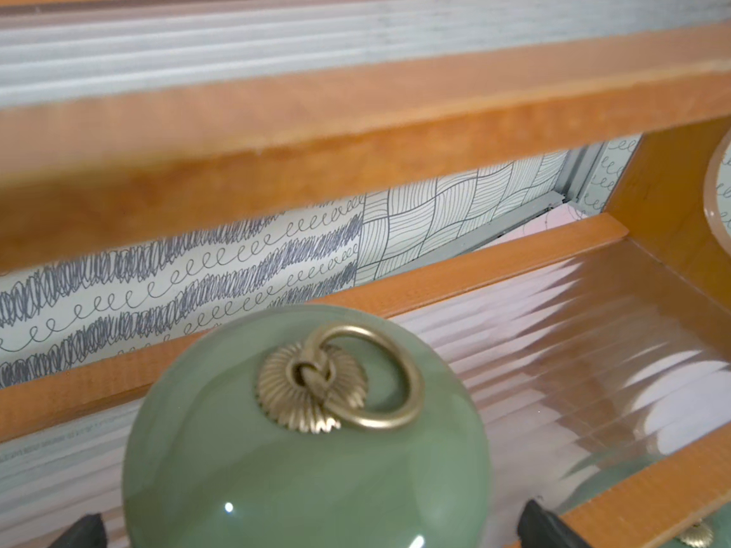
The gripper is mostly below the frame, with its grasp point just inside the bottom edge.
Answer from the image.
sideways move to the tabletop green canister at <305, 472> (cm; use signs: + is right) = -0.2
